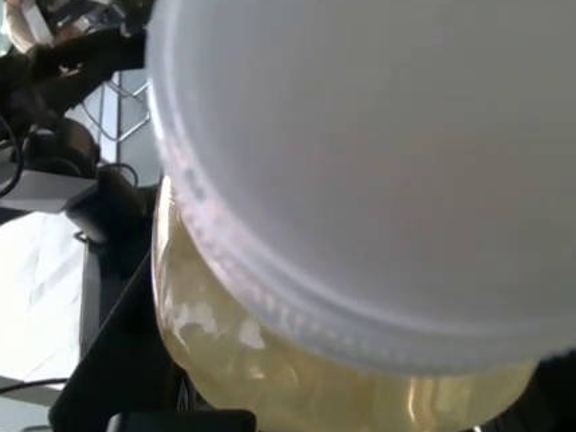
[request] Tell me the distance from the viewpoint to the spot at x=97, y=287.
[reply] It's roughly 57.7 centimeters from the lens.
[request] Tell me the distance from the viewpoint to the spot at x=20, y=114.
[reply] It's roughly 47.2 centimeters from the lens.
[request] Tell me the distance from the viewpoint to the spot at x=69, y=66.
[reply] It's roughly 50.0 centimeters from the lens.
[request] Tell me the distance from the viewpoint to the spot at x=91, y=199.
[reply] It's roughly 56.1 centimeters from the lens.
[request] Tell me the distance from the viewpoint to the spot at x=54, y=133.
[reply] It's roughly 51.5 centimeters from the lens.
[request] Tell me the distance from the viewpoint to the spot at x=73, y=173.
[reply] It's roughly 53.1 centimeters from the lens.
